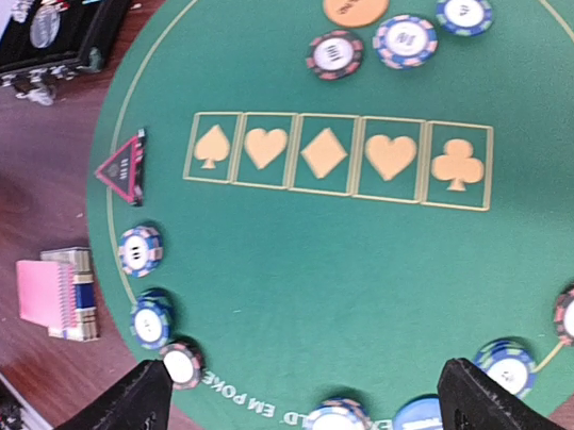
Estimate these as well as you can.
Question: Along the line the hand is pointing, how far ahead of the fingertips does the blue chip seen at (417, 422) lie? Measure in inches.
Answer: 2.3 inches

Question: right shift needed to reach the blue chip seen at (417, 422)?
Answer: Yep

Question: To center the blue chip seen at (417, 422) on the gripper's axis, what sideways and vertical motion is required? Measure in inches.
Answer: Right: 3.0 inches; down: 5.1 inches

